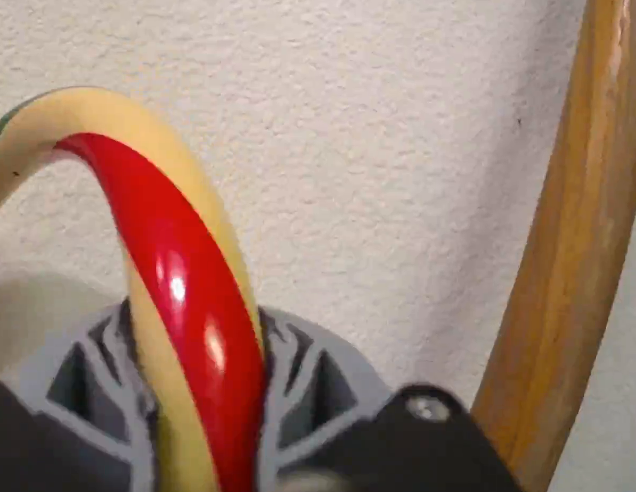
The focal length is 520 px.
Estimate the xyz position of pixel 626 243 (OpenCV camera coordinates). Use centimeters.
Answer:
(10.9, 0.1, 19.2)

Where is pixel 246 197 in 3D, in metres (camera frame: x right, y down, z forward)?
(-0.030, -0.021, 0.232)

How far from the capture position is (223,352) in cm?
9.6

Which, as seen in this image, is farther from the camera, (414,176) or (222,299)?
(414,176)

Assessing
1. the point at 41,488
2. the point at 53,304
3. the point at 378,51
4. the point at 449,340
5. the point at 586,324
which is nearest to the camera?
the point at 41,488

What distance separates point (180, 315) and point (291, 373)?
0.92 inches

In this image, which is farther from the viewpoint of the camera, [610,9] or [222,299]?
[610,9]

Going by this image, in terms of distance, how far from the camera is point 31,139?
120 millimetres

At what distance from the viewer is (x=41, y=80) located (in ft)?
0.676

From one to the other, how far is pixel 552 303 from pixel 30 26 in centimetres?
23.9

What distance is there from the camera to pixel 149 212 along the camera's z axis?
0.102 m

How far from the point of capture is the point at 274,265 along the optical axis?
0.238 m

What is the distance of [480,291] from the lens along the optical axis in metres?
0.261

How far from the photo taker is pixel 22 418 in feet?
0.234

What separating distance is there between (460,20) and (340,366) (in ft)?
0.677

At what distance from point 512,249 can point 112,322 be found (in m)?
0.208

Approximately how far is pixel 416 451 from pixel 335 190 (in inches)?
6.76

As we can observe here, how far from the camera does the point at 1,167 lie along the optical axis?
4.88 inches

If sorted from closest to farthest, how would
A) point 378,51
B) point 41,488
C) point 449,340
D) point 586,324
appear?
point 41,488 → point 586,324 → point 378,51 → point 449,340

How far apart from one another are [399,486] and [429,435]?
0.012m

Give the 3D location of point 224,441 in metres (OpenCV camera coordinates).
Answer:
(-0.016, 0.035, 0.093)

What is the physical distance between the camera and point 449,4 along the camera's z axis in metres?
0.244
